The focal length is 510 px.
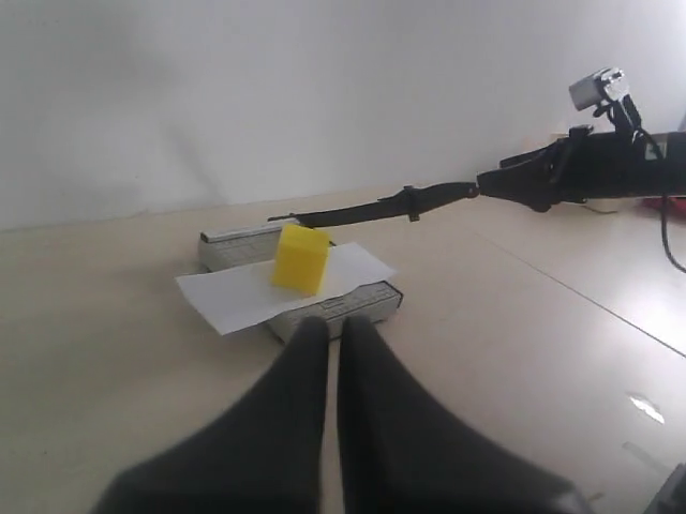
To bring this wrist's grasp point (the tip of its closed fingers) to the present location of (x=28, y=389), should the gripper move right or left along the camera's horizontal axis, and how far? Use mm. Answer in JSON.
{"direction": "left", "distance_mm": 277}

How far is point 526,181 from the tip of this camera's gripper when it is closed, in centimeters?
42.1

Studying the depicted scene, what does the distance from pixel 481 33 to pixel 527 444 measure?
847 mm

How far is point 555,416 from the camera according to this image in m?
0.612

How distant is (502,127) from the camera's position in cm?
135.5

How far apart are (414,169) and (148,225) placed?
25.31 inches

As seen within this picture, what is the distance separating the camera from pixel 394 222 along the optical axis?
1001 mm

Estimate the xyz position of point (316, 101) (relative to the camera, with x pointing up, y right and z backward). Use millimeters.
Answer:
(232, -33, -902)

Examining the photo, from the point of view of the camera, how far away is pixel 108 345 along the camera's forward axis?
1.775 feet

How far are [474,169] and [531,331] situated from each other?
0.692m

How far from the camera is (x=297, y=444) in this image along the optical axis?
0.064 metres

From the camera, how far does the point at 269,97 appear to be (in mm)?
836

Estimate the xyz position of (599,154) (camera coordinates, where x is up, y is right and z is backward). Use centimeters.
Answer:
(7.0, 23.4, -46.2)

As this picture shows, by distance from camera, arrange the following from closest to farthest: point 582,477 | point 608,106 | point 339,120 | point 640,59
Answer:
point 608,106 → point 582,477 → point 339,120 → point 640,59

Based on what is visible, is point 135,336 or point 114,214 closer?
point 135,336

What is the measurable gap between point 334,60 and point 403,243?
339 millimetres

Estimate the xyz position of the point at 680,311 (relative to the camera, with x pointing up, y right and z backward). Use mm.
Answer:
(-140, 628, -951)

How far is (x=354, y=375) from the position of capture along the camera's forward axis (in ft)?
0.292

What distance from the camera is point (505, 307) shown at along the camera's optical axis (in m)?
0.809

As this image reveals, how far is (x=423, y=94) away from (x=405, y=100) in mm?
54

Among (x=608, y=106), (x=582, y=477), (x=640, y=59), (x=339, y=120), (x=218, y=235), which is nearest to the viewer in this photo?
(x=608, y=106)

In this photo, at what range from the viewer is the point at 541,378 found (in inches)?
26.42

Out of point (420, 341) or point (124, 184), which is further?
point (124, 184)

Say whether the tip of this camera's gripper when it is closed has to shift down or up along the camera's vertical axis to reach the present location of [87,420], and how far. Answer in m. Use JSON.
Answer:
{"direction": "down", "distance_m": 0.135}

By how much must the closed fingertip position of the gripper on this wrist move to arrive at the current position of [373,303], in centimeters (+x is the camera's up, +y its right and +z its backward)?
(-6.1, 4.9, -53.7)

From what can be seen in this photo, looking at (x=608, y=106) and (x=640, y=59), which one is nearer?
(x=608, y=106)

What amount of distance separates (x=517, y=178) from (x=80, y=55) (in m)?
0.524
